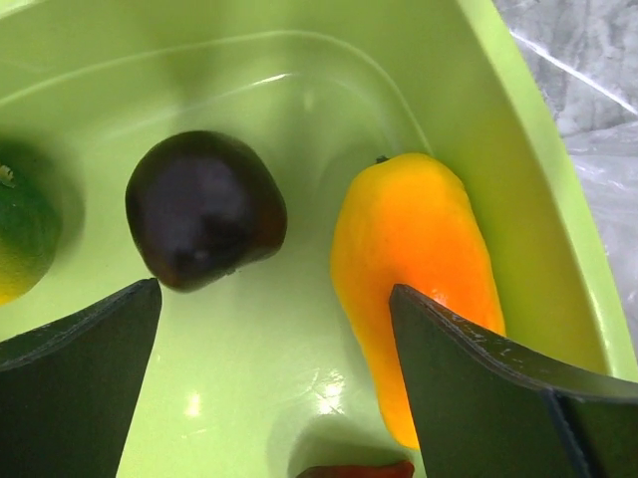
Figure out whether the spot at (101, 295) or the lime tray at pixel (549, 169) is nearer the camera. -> I'd say the lime tray at pixel (549, 169).
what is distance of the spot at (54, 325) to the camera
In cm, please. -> About 9.6 centimeters from the camera.
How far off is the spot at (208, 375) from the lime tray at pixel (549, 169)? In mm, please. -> Close to 175 millimeters.
